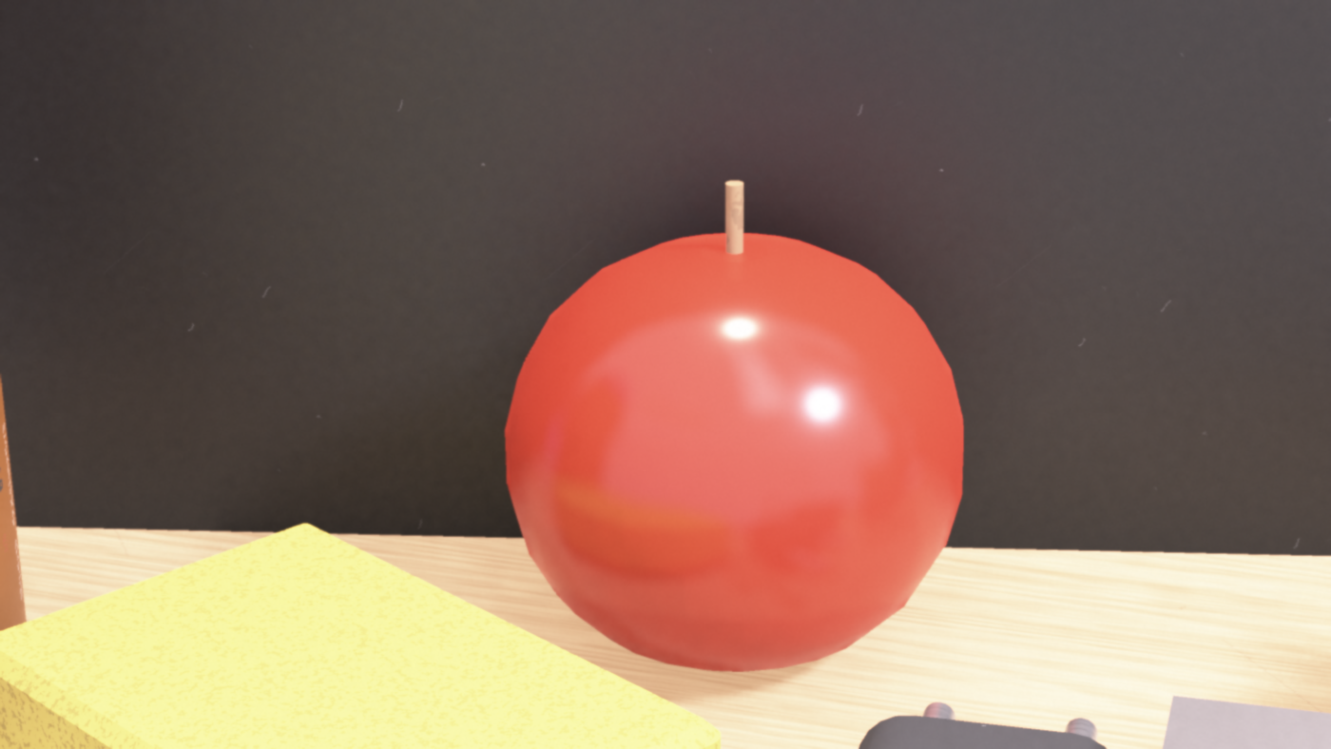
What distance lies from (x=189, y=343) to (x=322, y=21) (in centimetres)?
5.9

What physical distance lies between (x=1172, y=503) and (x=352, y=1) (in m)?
0.15

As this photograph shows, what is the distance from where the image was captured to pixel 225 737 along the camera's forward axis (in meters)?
0.32

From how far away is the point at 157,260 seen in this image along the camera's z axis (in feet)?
1.40

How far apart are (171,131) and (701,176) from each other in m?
0.08

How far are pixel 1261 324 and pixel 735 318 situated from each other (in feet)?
0.32

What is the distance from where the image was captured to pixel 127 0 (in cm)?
41.2

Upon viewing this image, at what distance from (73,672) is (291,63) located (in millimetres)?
115

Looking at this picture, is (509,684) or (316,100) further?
(316,100)

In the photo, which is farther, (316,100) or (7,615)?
(316,100)

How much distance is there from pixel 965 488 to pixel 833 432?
73 mm

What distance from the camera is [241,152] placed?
419 millimetres

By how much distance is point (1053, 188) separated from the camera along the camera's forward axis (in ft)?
1.35

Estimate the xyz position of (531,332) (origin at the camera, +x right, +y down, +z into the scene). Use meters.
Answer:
(-0.021, -0.007, 0.427)

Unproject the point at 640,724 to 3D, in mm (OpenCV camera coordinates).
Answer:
(-3, 43, 324)

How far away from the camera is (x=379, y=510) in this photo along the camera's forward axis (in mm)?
440

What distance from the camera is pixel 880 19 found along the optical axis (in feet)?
1.33

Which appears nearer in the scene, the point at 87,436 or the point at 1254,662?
the point at 1254,662

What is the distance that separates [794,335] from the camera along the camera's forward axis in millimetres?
366

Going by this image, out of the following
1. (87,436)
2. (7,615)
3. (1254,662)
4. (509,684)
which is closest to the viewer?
(509,684)

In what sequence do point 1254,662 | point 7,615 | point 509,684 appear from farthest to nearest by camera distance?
point 1254,662, point 7,615, point 509,684

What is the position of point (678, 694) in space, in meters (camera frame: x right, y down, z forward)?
(0.002, 0.047, 0.388)

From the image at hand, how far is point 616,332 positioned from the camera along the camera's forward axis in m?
0.37
